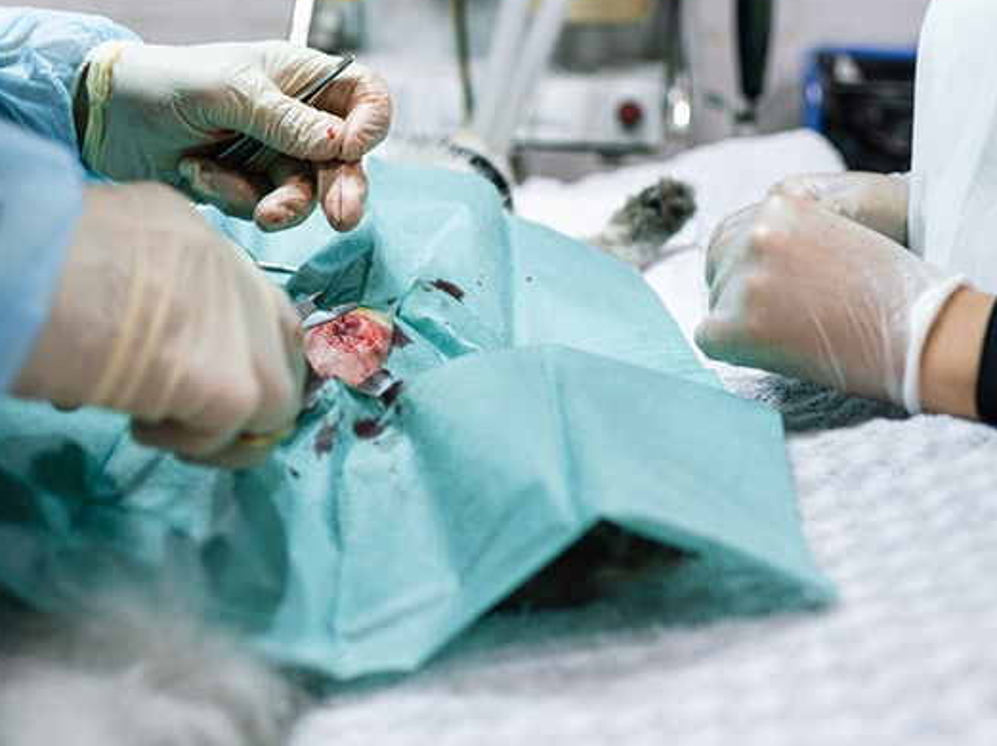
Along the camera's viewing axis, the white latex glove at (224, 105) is 105.2 centimeters out.
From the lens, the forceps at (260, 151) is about 109.1 centimeters away.
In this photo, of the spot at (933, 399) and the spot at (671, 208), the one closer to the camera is the spot at (933, 399).
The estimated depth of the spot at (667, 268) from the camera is 122.1 centimeters.
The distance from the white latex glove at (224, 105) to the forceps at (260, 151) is 4.7 centimeters.
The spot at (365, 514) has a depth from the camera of 86.5 centimeters.
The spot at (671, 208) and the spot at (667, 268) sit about 4.0 centimeters from each other.
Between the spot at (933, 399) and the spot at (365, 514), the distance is 24.3 centimeters.
